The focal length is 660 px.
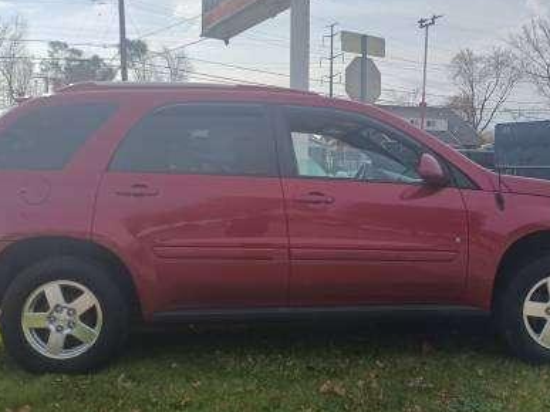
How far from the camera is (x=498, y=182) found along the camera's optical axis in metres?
4.24

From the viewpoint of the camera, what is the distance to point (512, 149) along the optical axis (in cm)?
2036

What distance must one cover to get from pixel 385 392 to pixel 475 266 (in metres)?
1.00

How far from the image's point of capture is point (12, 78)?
152ft

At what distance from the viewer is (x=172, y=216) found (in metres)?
3.95

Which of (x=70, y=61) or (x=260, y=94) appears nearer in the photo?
(x=260, y=94)

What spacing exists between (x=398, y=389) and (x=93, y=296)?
6.25ft

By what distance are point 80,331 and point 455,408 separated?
2.25 meters

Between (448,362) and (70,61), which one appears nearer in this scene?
(448,362)

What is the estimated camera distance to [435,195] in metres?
4.14

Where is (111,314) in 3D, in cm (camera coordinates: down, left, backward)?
(66, 99, -399)

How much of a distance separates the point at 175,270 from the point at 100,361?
29.1 inches

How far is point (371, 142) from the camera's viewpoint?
4288mm

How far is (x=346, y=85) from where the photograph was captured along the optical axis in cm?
877

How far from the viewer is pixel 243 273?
4.00 m

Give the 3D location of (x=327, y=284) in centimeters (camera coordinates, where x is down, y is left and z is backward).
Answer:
(49, -33, -408)

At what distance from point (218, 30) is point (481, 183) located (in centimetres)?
1446

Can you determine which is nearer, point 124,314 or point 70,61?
point 124,314

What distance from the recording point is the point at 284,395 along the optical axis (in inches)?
147

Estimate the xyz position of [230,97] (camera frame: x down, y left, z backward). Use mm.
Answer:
(-702, 284, -4224)

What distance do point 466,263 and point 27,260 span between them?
2753mm
